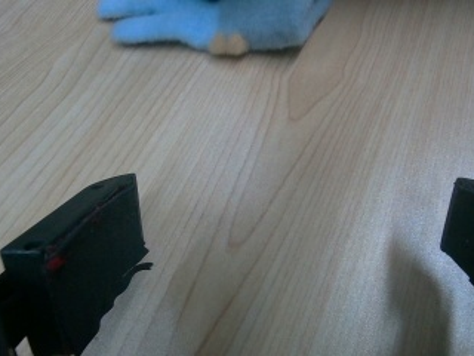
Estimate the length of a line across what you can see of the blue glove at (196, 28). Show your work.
Actual size: about 10.3 cm
Opposite edges: (113, 28), (314, 28)
Size in pixels = 314 - 113 = 201 px
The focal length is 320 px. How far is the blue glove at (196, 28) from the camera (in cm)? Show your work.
Distance = focal length * actual size / size in pixels = 320 * 10.3 / 201 = 16.4 cm
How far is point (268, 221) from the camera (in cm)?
11.3
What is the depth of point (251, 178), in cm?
12.3
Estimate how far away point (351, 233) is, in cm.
10.9
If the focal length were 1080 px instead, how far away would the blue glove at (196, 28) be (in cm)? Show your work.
Distance = focal length * actual size / size in pixels = 1080 * 10.3 / 201 = 55.3 cm
